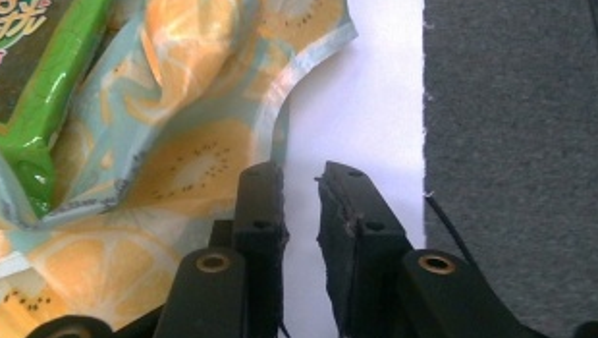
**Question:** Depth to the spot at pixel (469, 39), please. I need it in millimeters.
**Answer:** 1126 mm.

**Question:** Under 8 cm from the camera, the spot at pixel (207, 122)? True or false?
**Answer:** False.

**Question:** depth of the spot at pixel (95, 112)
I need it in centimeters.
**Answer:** 14.5 cm.

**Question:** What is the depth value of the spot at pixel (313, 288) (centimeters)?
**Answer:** 15.3 cm.

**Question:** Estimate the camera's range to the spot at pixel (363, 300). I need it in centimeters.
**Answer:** 8.0 cm.

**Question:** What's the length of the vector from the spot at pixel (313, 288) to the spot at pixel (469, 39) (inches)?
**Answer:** 44.3 in.

